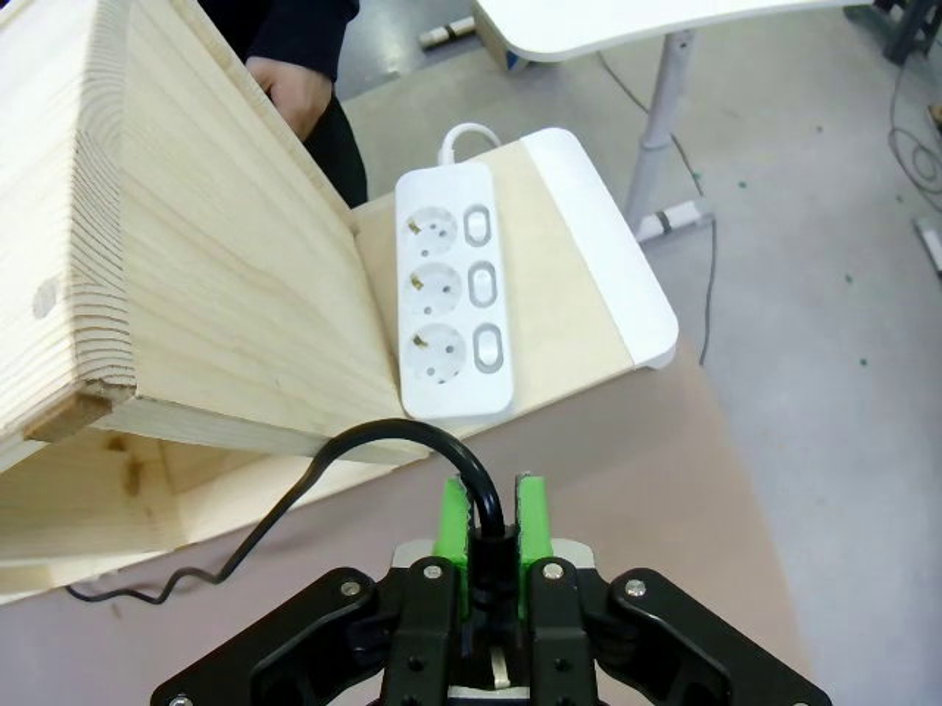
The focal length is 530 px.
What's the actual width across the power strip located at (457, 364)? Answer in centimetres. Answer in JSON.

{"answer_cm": 7.0}

